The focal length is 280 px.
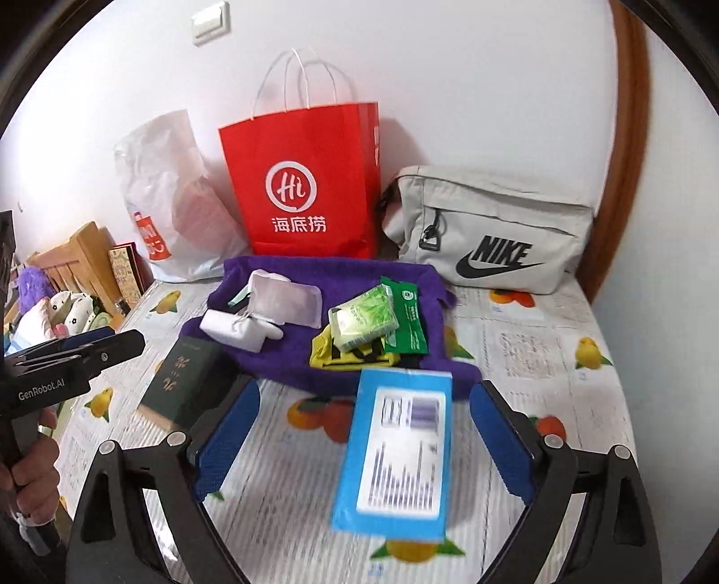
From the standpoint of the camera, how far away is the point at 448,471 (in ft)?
0.619

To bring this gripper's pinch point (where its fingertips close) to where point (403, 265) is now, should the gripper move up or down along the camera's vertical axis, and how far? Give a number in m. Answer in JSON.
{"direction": "up", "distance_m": 0.099}

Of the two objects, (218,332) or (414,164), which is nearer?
(218,332)

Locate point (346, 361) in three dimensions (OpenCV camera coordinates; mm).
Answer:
(-22, 65, 317)

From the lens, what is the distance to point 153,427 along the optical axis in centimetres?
26.4

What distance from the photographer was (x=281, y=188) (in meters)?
0.386

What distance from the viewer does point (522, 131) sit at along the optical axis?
0.365 metres

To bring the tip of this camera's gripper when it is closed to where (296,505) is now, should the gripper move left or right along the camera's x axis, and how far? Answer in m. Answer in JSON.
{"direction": "left", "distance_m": 0.070}

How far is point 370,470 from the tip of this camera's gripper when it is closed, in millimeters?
115

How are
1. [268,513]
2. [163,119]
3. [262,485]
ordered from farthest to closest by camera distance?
[163,119]
[262,485]
[268,513]

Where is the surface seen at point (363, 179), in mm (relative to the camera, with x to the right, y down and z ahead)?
(-3, -178, 363)

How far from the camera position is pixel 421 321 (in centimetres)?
35.1

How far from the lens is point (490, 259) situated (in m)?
0.381

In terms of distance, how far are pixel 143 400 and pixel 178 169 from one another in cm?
34.2

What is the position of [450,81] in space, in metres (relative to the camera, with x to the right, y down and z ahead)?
(0.143, -0.375, 0.333)

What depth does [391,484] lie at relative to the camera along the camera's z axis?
0.184 meters

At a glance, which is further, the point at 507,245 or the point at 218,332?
the point at 507,245

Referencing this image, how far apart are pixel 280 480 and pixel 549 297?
489mm

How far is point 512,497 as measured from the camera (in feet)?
0.661

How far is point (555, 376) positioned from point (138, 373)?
62.4 cm

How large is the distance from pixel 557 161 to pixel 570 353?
14.13 inches

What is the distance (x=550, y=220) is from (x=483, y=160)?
0.167m

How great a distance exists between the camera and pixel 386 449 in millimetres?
206

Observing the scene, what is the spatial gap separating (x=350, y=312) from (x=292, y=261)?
0.185m

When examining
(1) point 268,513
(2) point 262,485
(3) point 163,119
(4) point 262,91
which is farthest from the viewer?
(4) point 262,91

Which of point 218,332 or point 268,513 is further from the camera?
point 218,332

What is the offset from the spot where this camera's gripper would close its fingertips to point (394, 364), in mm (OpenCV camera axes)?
(32, 30, 181)
